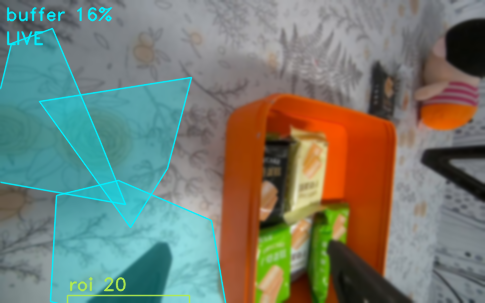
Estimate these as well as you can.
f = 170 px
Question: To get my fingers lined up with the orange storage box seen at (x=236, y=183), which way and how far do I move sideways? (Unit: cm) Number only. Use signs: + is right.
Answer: -0.7

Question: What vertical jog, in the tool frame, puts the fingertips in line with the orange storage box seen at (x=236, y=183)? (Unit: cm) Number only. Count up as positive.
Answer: 0.6

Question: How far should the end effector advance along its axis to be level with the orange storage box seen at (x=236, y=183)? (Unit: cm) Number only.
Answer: 4.8

